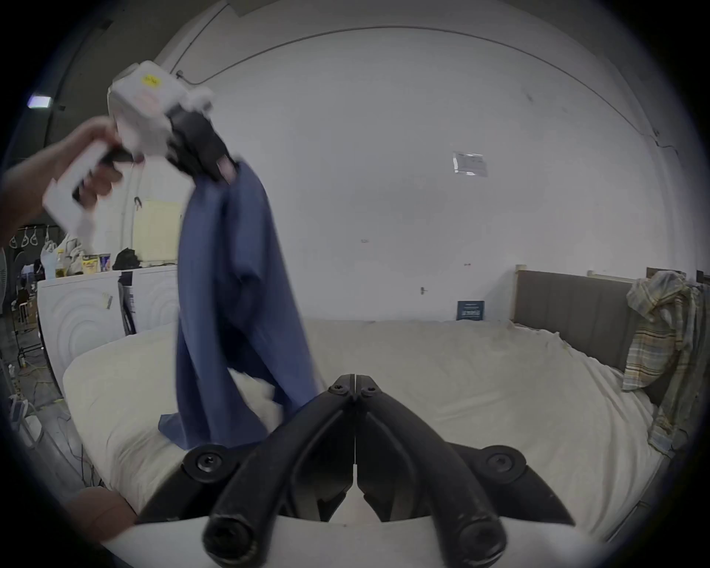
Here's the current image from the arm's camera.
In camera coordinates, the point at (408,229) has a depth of 1153 mm.
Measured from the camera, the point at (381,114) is 1084 mm away.
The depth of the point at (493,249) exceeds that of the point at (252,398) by 647 mm.
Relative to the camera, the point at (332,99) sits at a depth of 1108 mm.
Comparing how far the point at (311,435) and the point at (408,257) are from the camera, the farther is the point at (408,257).
